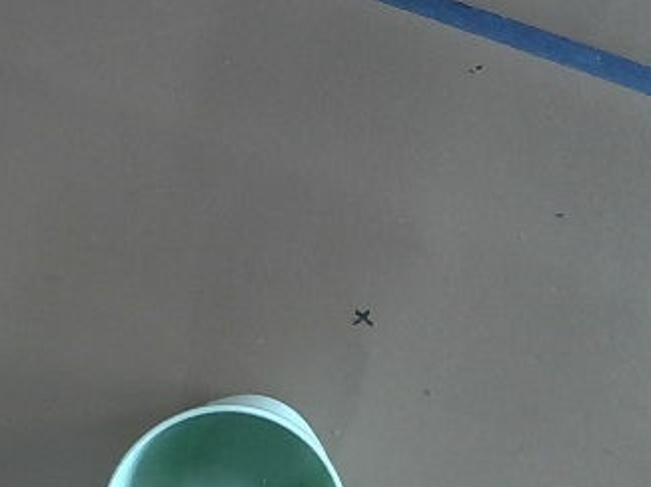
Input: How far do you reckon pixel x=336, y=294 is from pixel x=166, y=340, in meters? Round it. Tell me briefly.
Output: In the real scene, pixel x=336, y=294 and pixel x=166, y=340 are separated by 0.07 metres, point to point.
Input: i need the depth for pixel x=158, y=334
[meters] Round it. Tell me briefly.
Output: Pixel x=158, y=334 lies at roughly 0.36 metres from the camera.
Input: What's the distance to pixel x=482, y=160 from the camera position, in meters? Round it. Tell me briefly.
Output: The depth of pixel x=482, y=160 is 0.36 metres.
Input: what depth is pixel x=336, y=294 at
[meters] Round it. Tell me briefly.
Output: The distance between the lens and pixel x=336, y=294 is 0.36 metres.
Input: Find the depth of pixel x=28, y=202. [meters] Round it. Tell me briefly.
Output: The z-distance from the camera to pixel x=28, y=202 is 0.36 metres.
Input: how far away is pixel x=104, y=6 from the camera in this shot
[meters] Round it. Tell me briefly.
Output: The estimated depth of pixel x=104, y=6 from the camera is 0.36 metres.
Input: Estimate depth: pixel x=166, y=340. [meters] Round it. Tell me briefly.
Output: Pixel x=166, y=340 sits 0.36 metres from the camera.
